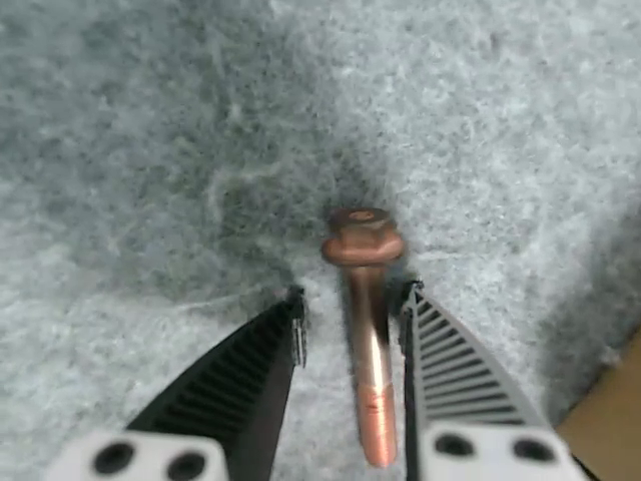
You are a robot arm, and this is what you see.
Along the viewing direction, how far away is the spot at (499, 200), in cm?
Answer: About 11.6 cm.
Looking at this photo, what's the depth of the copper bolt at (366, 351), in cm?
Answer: About 11.2 cm.
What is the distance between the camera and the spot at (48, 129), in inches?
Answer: About 3.7 in.
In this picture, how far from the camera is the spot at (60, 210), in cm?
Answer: About 9.8 cm.
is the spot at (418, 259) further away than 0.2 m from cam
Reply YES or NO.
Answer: NO.
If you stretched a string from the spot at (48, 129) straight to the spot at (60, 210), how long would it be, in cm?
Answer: About 1.7 cm.
